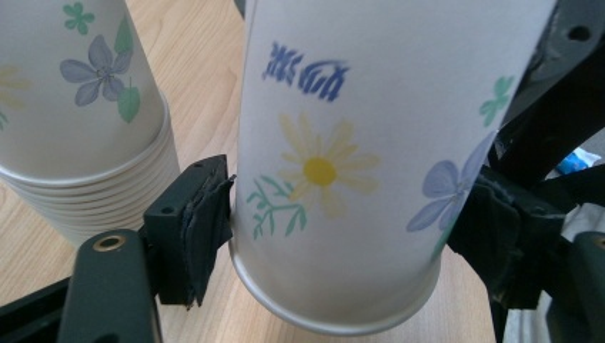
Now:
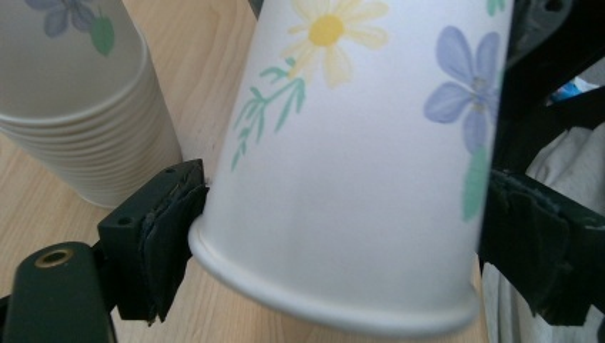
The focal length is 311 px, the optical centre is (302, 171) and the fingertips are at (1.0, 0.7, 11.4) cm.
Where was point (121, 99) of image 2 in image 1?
[137, 162]
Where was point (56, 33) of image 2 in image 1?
[85, 103]
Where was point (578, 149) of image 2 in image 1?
[594, 226]
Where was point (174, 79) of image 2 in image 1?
[188, 134]
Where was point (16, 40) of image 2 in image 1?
[45, 109]
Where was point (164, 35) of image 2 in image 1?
[183, 93]
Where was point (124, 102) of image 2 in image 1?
[140, 165]
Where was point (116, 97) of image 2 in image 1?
[132, 161]
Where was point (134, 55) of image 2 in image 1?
[156, 121]
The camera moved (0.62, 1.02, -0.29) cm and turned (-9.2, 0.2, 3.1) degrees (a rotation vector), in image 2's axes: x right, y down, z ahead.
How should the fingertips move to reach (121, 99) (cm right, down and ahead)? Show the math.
Same point in image 1: (137, 162)
Lens distortion: small
With the camera's turn undone = (137, 162) rotated by (9.2, -0.2, -3.1) degrees = (131, 121)
Shift in y = 121 − 99 = 22 px
Pixels from centre = 121 − 171 = -50 px
Depth = (focal length × move down − pixels from centre × move ahead) ÷ shift = (311 × 1.02 − (-50) × (-0.29)) ÷ 22 = (317.22 − 14.5) ÷ 22 = 302.72 ÷ 22 = 13.8 cm
Right of the camera = (x − centre x) × depth ÷ focal length = (121 − 302) × 13.8 ÷ 311 = -8.0 cm
Down from the camera = (y − centre y) × depth ÷ focal length = (99 − 171) × 13.8 ÷ 311 = -3.2 cm
Offset = (right, down, depth) − fingertips = (-8.0, -3.2, 13.8) − (1.0, 0.7, 11.4) = (-9.0, -3.9, 2.4) cm
Would closing now pinch that exact spot? no
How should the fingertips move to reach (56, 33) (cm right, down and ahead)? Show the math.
Same point in image 1: (85, 103)
Lens distortion: small
With the camera's turn undone = (85, 103) rotated by (9.2, -0.2, -3.1) degrees = (68, 61)
Shift in y = 61 − 33 = 28 px
Pixels from centre = 61 − 171 = -110 px
Depth = (focal length × move down − pixels from centre × move ahead) ÷ shift = (311 × 1.02 − (-110) × (-0.29)) ÷ 28 = (317.22 − 31.9) ÷ 28 = 285.32 ÷ 28 = 10.2 cm
Right of the camera ≈ -8.2 cm
Down from the camera ≈ -4.6 cm
Offset = (right, down, depth) − fingertips = (-8.2, -4.6, 10.2) − (1.0, 0.7, 11.4) = (-9.2, -5.3, -1.2) cm
Would closing now pinch that exact spot? no
